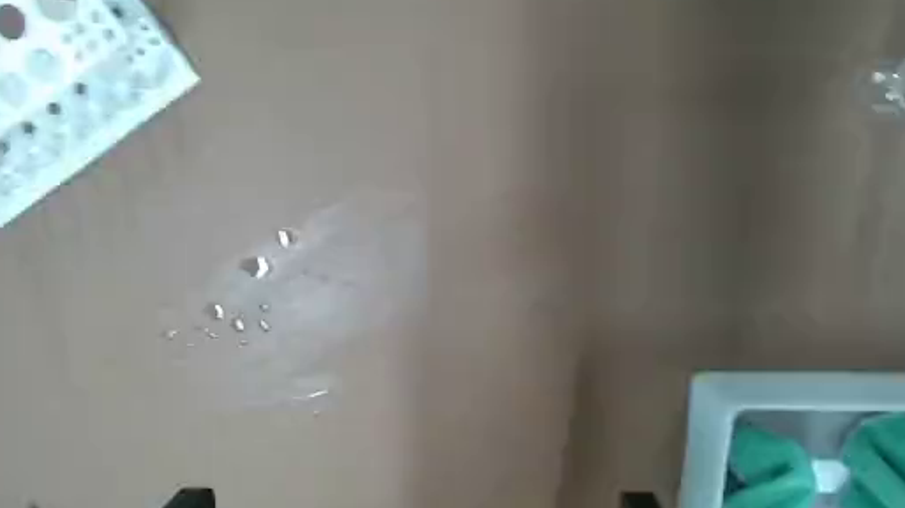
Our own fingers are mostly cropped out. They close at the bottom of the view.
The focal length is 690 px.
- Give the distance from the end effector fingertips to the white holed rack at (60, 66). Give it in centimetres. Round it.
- Roughly 44 cm
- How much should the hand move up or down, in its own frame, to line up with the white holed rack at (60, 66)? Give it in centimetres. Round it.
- Up by 16 cm
